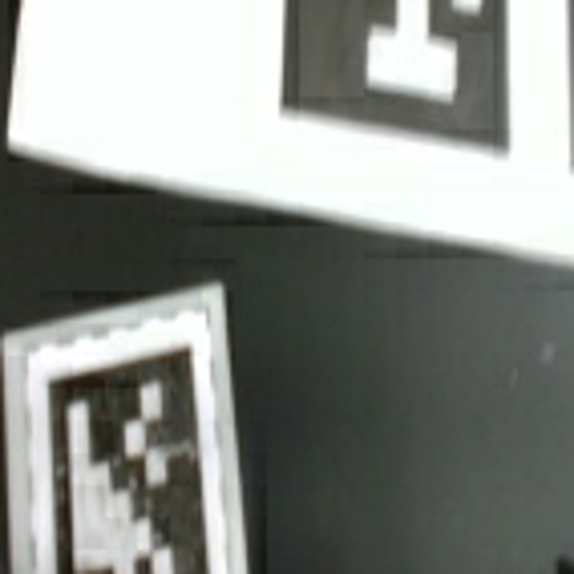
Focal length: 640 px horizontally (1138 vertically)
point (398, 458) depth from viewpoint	12 centimetres
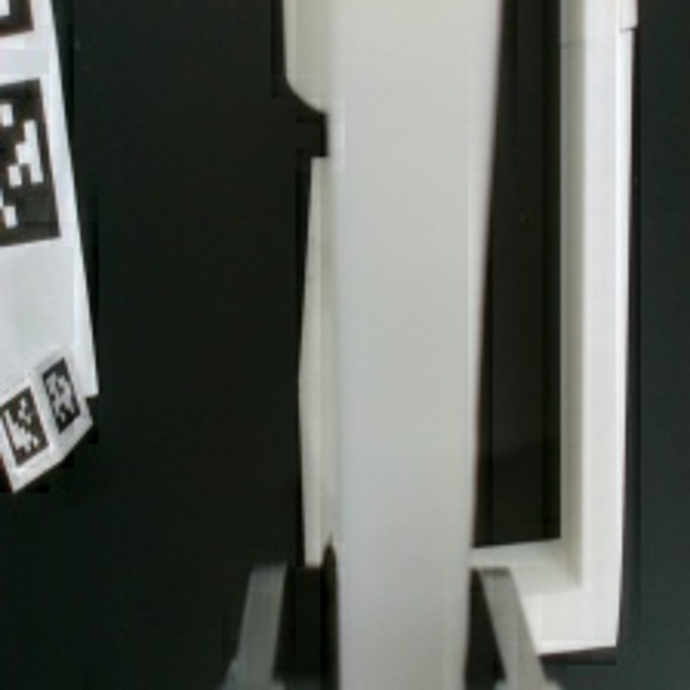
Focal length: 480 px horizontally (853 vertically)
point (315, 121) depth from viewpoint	25 centimetres
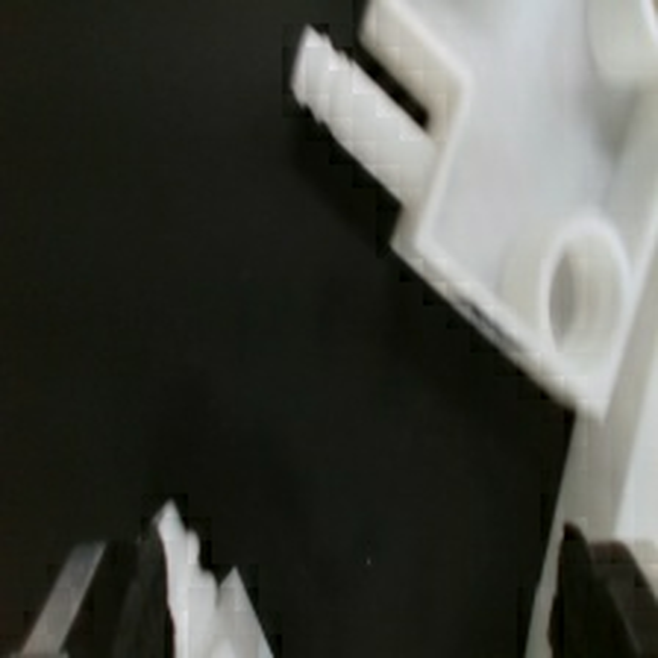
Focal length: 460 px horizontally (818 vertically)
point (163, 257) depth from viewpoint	16 centimetres
